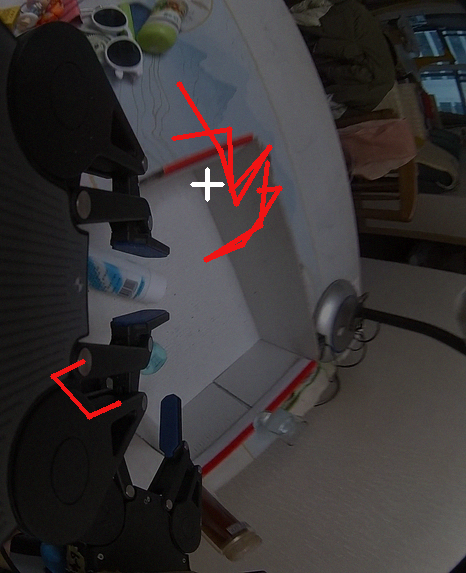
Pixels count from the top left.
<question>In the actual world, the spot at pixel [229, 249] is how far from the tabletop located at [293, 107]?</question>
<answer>About 278 millimetres, straight-line.</answer>
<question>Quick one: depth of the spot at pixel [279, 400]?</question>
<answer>Estimated at 293 millimetres.</answer>
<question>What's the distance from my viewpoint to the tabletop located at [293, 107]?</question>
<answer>It's about 369 millimetres away.</answer>
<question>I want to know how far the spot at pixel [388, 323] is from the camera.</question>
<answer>I'd say 478 millimetres.</answer>
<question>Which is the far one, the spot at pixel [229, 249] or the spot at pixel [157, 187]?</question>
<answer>The spot at pixel [229, 249] is further.</answer>
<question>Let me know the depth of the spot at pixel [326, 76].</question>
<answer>Maybe 827 millimetres.</answer>
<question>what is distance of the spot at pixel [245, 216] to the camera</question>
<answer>That's 272 millimetres.</answer>
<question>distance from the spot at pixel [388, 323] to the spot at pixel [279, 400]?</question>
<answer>approx 332 millimetres</answer>
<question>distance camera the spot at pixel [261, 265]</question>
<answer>It's 302 millimetres away.</answer>
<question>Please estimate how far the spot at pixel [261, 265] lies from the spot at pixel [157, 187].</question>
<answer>That's roughly 143 millimetres.</answer>
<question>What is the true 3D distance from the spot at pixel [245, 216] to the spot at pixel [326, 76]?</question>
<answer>1062 millimetres</answer>
